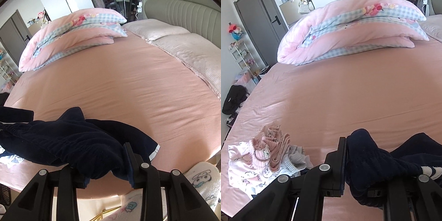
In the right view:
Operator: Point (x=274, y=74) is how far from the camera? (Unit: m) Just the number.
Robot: 1.090
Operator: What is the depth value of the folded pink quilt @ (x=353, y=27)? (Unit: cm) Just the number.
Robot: 62.1
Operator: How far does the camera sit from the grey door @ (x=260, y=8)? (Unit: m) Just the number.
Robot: 1.802
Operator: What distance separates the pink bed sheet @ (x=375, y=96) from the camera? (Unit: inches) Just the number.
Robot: 18.2
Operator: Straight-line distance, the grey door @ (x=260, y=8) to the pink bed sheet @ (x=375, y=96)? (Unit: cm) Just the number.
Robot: 282.6
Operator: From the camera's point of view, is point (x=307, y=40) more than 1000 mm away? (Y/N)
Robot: N
